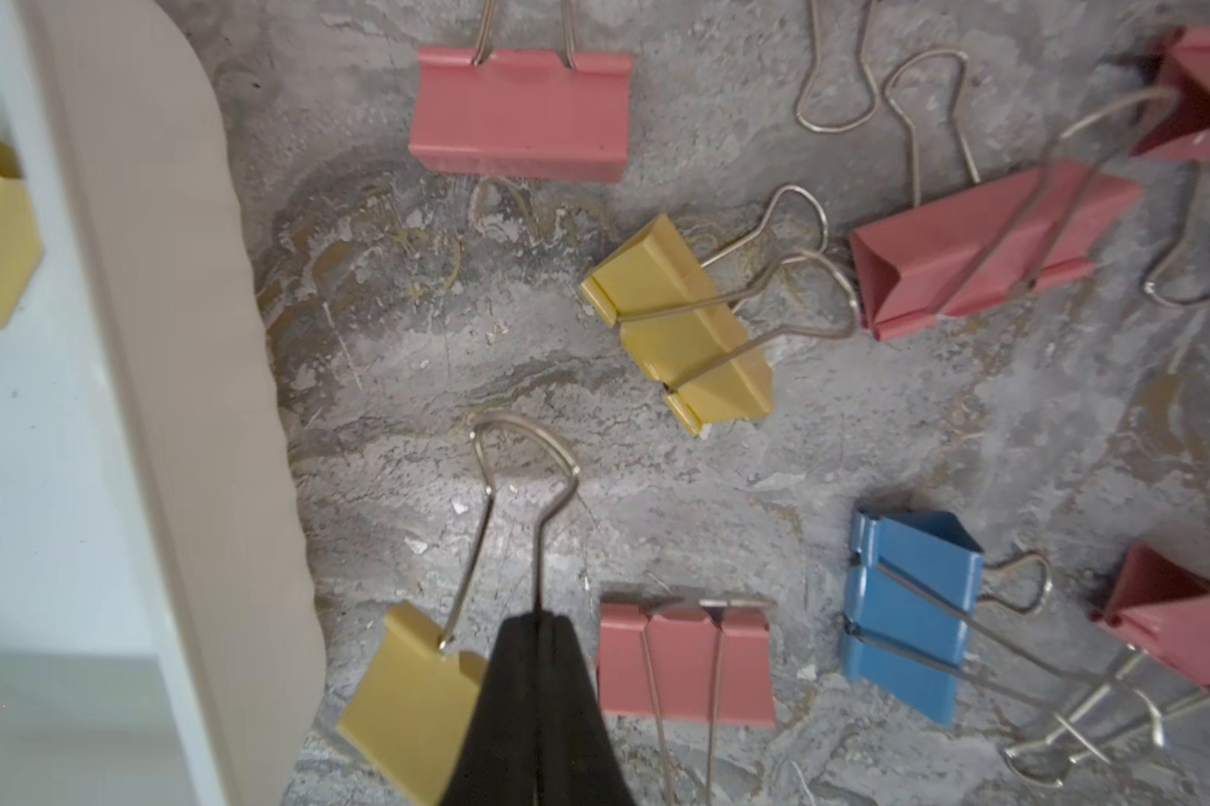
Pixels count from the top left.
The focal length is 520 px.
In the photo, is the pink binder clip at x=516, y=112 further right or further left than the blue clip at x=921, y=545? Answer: left
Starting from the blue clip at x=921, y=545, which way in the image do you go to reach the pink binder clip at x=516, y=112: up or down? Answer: up
